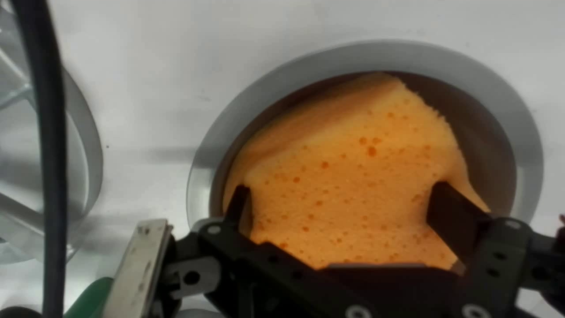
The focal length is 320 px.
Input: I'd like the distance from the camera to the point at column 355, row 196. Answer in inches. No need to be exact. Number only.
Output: 6
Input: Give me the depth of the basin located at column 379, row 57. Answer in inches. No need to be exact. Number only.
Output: 5
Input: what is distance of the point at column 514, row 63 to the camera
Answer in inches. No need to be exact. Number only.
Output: 5
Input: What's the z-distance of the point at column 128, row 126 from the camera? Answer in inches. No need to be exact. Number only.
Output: 5
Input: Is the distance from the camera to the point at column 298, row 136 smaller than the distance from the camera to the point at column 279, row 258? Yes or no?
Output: no
